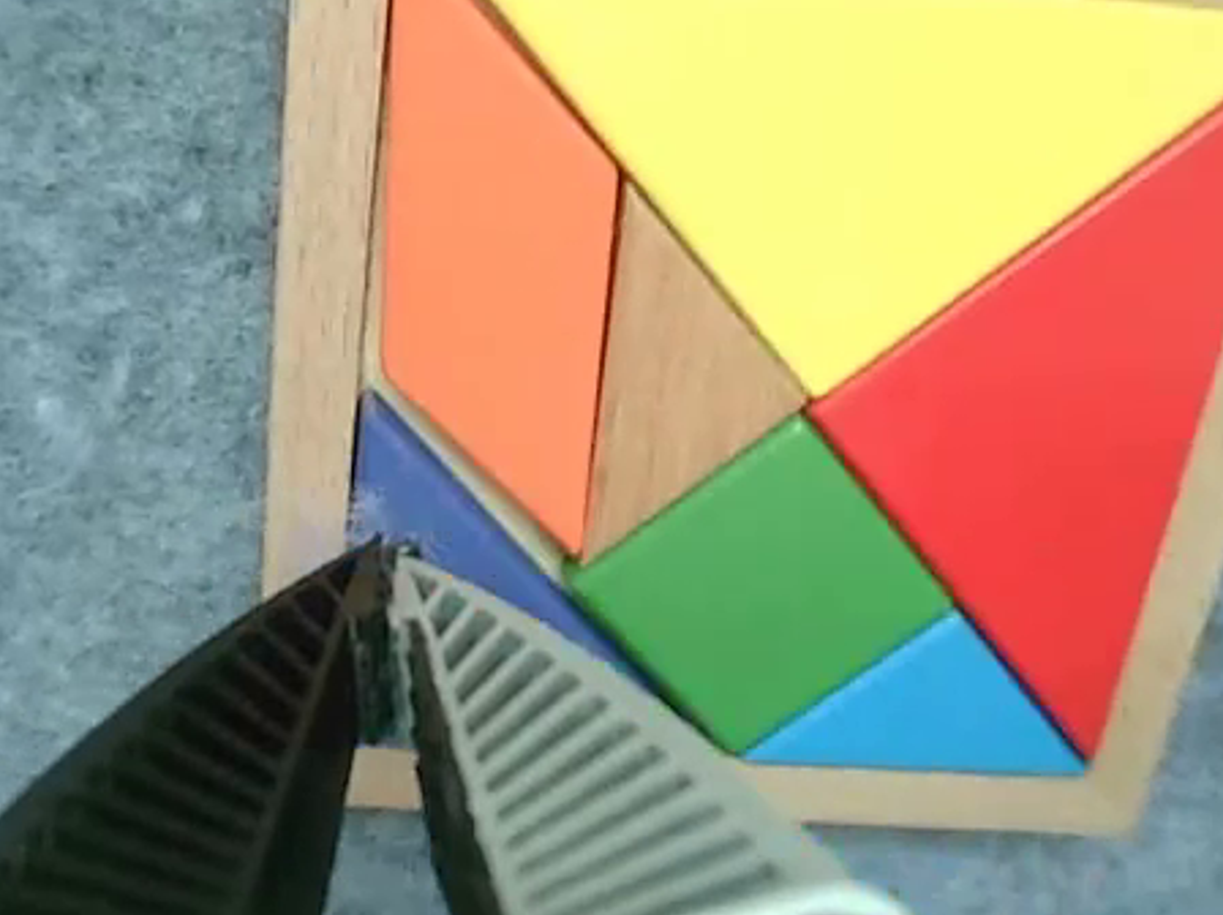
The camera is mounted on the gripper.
To get to the yellow triangle at (x=853, y=140), what vertical direction in the photo does the green square need to move in?
Up
In this gripper camera view, is the green square too wide to fit between fingers that open to 6 cm?
Nope
In the image, to move the yellow triangle at (x=853, y=140) to the blue triangle at (x=938, y=706), is the direction down or up?
Down
Which way should someone move the blue triangle at (x=938, y=706) so it appears centred left-to-right in the photo, with the camera unchanged?
Left
If the camera stays put, does the yellow triangle at (x=853, y=140) need to go right or left to end up horizontally centred?
Left
